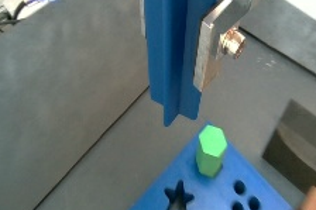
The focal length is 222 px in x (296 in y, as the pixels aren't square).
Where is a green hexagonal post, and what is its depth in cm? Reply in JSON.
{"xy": [209, 151], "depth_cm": 31.2}
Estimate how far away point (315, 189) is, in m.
0.232
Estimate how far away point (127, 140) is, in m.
0.439
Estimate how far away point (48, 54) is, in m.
0.386
